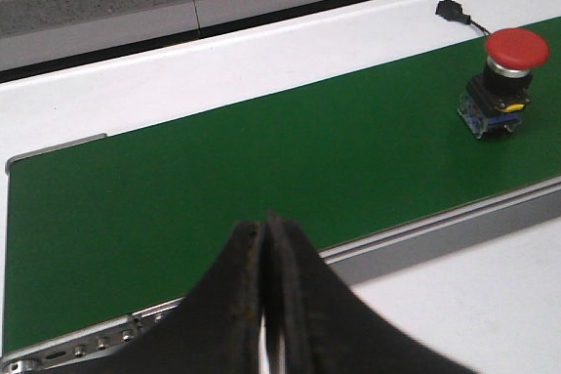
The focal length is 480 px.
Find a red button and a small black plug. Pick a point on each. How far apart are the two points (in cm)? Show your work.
Red button: at (518, 49), depth ~ 30.4 cm
Small black plug: at (449, 8), depth ~ 55.0 cm
Offset in the image plane ~ 10.8 cm
Depth offset = 55.0 - 30.4 = 24.6 cm
Total distance = sqrt(offset in the image plane**2 + depth offset**2) = sqrt(10.8**2 + 24.6**2) = 26.9 cm
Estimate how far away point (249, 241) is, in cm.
10.5
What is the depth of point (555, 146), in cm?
34.7
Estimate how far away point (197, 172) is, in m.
0.356
